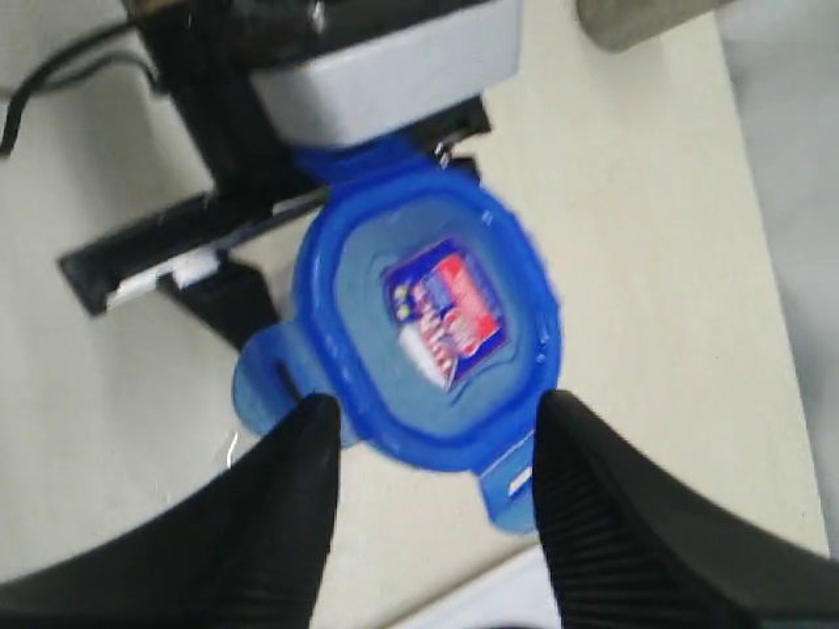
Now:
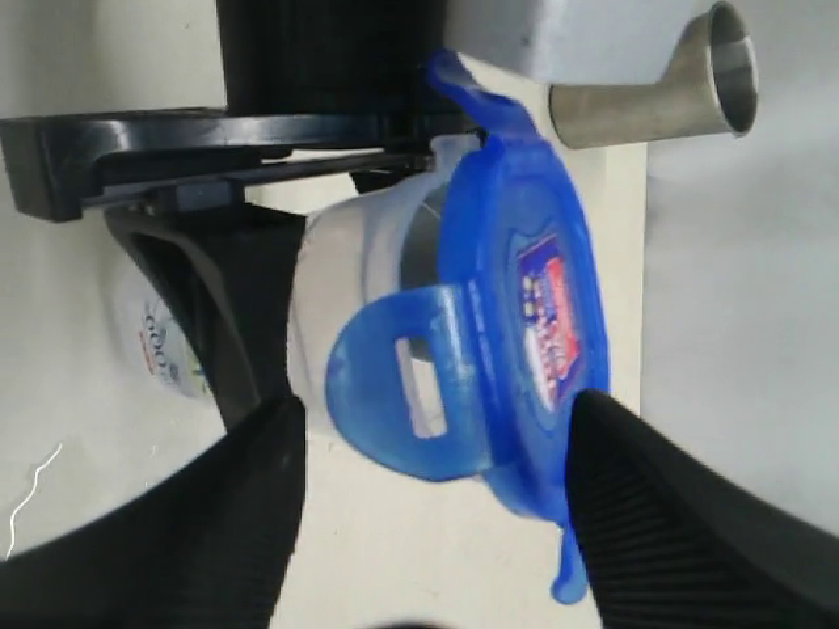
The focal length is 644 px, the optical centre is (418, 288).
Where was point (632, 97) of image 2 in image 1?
out of view
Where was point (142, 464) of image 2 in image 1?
hidden
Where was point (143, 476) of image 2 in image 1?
hidden
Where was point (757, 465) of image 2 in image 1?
out of view
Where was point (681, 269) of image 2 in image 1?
[782, 130]
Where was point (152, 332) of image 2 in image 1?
hidden
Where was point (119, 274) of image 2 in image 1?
hidden
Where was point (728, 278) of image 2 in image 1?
[833, 126]
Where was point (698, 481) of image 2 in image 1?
on the gripper
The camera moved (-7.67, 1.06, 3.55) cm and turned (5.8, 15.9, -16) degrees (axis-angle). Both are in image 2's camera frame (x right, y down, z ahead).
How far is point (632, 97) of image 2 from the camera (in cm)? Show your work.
In image 1: out of view, so can't triangulate
Depth by eye: about 45.0 cm
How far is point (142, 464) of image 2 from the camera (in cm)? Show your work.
In image 1: hidden, so can't triangulate
Depth by eye: about 27.7 cm
